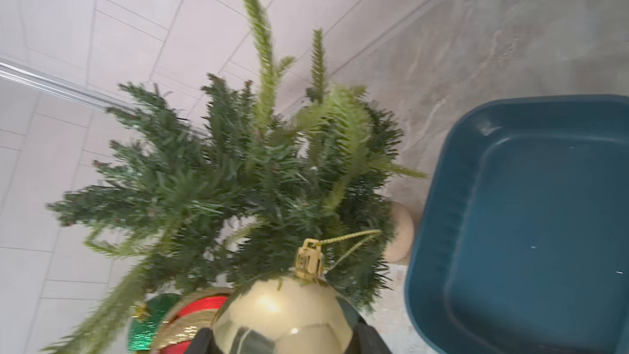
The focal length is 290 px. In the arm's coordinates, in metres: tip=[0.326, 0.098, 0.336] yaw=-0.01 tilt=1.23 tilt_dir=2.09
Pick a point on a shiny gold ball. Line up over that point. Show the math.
Shiny gold ball: pixel (282, 343)
Going straight down, the gripper lands at: (589, 340)
Error right in the picture ~ 0.017 m, after correcting for the viewing angle (in raw pixels, the point is left of the landing spot)
Error up in the picture ~ -0.001 m
Picture right, in the arm's axes = (cos(yaw), sin(yaw)) = (cos(-0.01), sin(-0.01)) = (1.000, -0.010)
Picture up, in the arm's axes = (-sin(yaw), cos(yaw)) = (0.010, 1.000)
Move = error right * picture right + error up * picture up = 0.017 * (1.000, -0.010) + (-0.001) * (0.010, 1.000) = (0.017, -0.001) m
Goal = tip + move = (0.326, 0.098) + (0.017, -0.001) = (0.343, 0.097) m
Distance to move = sqrt(0.017**2 + (-0.001)**2) = 0.017 m
Lined up already (within 0.02 m)? 0.017 < 0.02, so yes
